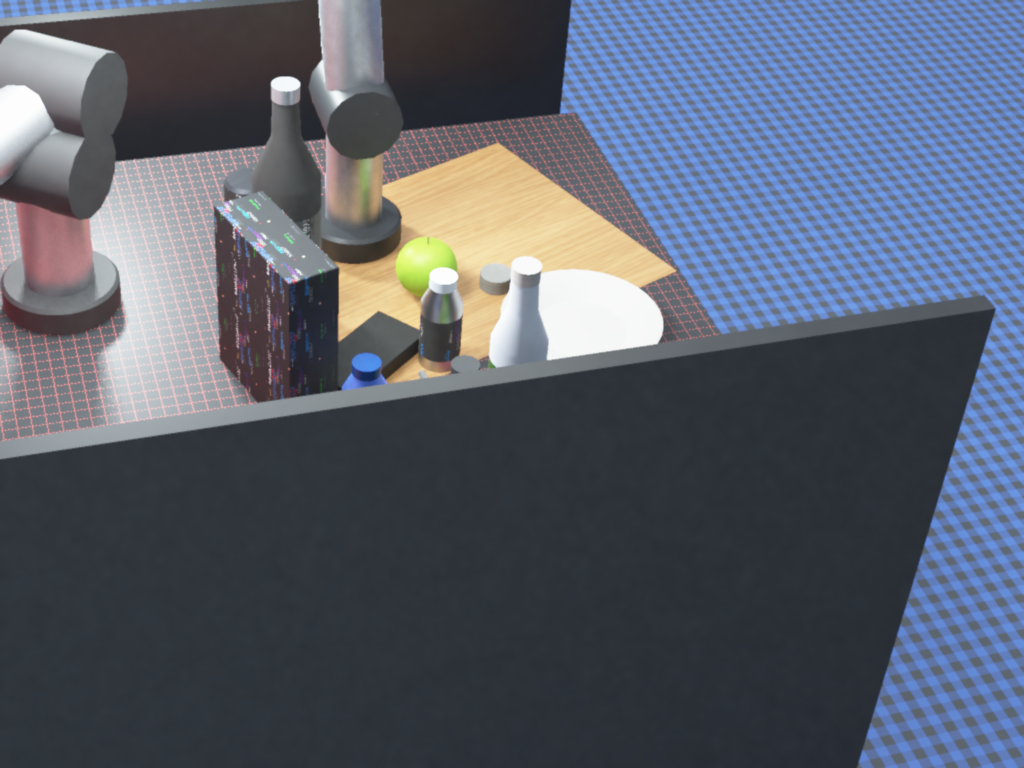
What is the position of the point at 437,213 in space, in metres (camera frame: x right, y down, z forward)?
(-0.094, -0.214, 2.257)

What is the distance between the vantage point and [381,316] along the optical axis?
2049 mm

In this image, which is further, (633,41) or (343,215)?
(633,41)

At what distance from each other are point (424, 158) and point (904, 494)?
921 millimetres

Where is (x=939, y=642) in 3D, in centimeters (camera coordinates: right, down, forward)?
(61.7, 37.3, 258.9)

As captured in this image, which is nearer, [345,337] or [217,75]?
[345,337]

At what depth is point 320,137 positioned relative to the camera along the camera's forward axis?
2.47m

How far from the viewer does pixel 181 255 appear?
214.9cm

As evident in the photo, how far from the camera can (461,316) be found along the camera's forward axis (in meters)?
1.98

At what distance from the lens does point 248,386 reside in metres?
1.96

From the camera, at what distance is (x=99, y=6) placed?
12.689 feet

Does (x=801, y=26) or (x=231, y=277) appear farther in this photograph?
(x=801, y=26)

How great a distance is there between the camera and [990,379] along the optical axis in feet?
10.09

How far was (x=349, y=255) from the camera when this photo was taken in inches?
84.55

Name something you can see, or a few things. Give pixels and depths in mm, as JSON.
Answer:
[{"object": "cylinder", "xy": [495, 279], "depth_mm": 2122}, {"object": "box", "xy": [274, 302], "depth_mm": 1820}]

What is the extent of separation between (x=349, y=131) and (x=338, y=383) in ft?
0.99

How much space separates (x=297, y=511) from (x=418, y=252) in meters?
0.69

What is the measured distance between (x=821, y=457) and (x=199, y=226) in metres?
0.92
